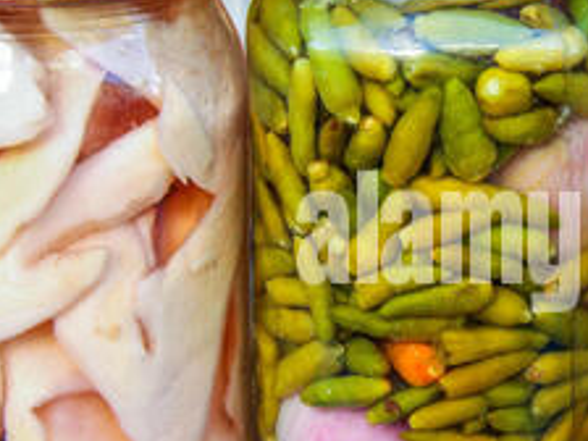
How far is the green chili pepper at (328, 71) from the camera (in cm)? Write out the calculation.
Edges: (307, 3), (352, 124)
Actual span: about 2.7 cm
Span in pixels = sqrt((352 - 307)^2 + (124 - 3)^2) = 129 px
Focal length: about 2150 px
Depth = focal length * actual span / span in pixels = 2150 * 2.7 / 129 = 45.0 cm
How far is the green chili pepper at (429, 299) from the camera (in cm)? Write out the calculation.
Edges: (380, 306), (493, 296)
Actual span: about 2.4 cm
Span in pixels = sqrt((493 - 380)^2 + (306 - 296)^2) = 113 px
Depth = focal length * actual span / span in pixels = 2150 * 2.4 / 113 = 45.7 cm
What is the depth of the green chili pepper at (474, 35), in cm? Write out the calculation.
Edges: (413, 30), (534, 35)
Actual span: about 2.5 cm
Span in pixels = sqrt((534 - 413)^2 + (35 - 30)^2) = 121 px
Depth = focal length * actual span / span in pixels = 2150 * 2.5 / 121 = 44.4 cm
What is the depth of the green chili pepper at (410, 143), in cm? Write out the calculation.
Edges: (430, 88), (393, 187)
Actual span: about 2.2 cm
Span in pixels = sqrt((430 - 393)^2 + (187 - 88)^2) = 106 px
Depth = focal length * actual span / span in pixels = 2150 * 2.2 / 106 = 44.6 cm
